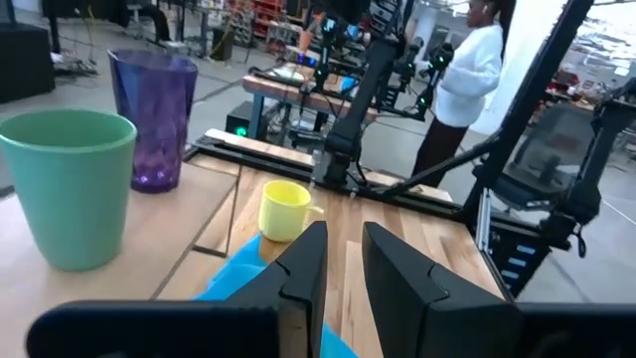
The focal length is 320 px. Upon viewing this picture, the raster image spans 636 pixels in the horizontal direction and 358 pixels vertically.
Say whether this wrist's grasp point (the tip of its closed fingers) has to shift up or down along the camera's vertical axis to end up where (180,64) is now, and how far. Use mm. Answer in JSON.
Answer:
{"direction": "up", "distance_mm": 156}

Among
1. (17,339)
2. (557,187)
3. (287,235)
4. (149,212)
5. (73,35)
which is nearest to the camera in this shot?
(17,339)

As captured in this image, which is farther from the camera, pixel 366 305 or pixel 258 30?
pixel 258 30

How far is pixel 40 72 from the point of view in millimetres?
2774

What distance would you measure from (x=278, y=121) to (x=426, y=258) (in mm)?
2885

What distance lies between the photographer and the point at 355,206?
0.80 m

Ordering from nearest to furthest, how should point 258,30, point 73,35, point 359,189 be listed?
1. point 359,189
2. point 73,35
3. point 258,30

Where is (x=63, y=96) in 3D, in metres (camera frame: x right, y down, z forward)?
(-2.344, -0.773, 2.900)

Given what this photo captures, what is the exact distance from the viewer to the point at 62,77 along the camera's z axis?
332.5cm

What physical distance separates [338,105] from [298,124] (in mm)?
1418

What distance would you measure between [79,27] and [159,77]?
17.295ft

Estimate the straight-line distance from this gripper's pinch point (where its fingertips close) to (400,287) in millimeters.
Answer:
41

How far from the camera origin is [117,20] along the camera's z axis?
15.210 ft

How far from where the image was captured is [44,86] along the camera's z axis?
2849 mm

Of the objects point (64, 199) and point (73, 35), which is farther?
point (73, 35)

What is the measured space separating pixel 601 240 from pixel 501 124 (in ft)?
11.71

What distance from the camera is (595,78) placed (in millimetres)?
4542

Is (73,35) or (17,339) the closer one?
(17,339)

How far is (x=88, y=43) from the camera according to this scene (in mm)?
4062

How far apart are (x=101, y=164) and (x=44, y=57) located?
3.57m

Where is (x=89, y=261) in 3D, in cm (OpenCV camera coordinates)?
(-19.6, 6.7, 27.1)

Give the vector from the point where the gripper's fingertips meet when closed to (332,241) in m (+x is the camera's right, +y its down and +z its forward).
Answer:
(0.015, 0.100, 0.538)

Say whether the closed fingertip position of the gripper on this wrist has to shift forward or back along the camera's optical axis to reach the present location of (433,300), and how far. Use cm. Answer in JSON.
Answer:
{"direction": "back", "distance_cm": 5.1}

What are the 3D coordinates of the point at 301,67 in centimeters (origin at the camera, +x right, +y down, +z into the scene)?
(-13.3, -82.1, 230.4)

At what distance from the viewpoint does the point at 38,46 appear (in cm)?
270.2

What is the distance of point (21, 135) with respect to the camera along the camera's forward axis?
0.786ft

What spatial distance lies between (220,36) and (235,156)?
5.57 meters
